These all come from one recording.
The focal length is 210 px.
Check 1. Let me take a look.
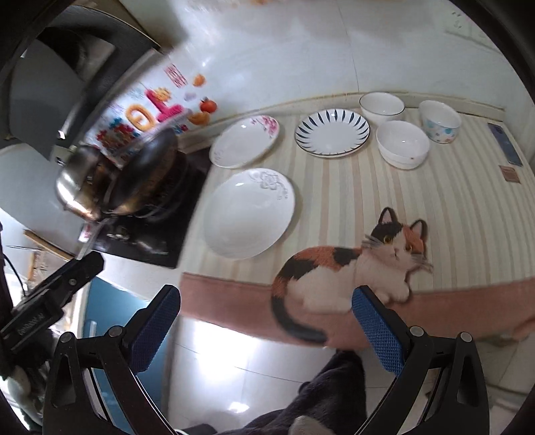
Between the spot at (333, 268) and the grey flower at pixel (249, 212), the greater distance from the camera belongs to the grey flower at pixel (249, 212).
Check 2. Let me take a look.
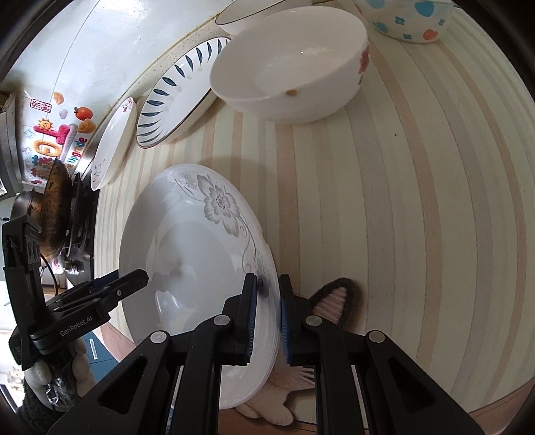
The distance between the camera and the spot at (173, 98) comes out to 253 mm.
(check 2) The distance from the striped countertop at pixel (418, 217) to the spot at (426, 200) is 13 mm.
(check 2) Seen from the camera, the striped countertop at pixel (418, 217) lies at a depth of 107 mm.
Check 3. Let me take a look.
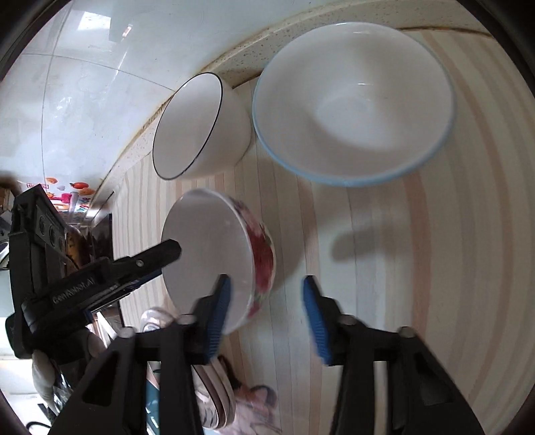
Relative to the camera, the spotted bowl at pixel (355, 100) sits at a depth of 141 mm.
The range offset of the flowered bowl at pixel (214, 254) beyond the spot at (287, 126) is 60 mm.
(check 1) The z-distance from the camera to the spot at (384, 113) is 426 mm.
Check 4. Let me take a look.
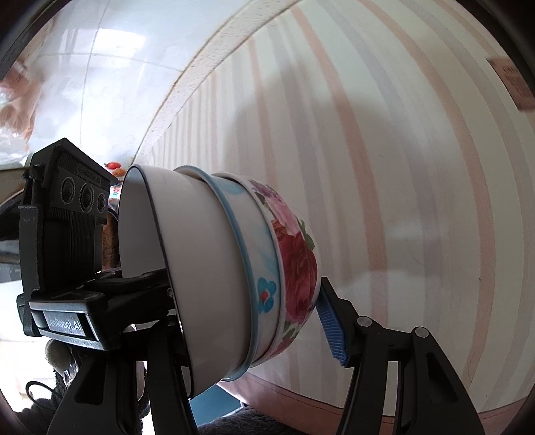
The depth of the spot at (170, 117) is 374 mm.
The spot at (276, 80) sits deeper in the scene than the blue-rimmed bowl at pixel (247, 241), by 79 mm.
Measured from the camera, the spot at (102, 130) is 347 mm away.
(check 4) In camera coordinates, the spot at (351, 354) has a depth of 66 mm.
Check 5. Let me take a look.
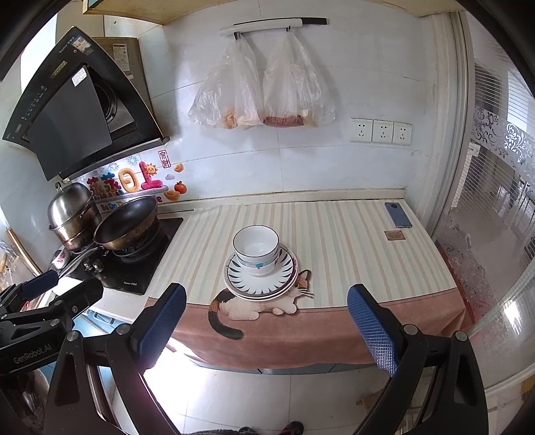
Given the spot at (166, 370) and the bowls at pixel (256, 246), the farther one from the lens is the spot at (166, 370).
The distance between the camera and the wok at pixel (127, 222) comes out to 793 mm.
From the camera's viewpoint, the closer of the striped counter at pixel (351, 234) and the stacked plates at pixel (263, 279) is the stacked plates.
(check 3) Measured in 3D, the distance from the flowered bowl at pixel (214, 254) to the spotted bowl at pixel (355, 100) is 193 mm.
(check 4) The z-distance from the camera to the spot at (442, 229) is 79 mm.
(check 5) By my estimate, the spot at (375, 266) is 530 mm from the camera.
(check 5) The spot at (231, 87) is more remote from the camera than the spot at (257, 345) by 146 mm.
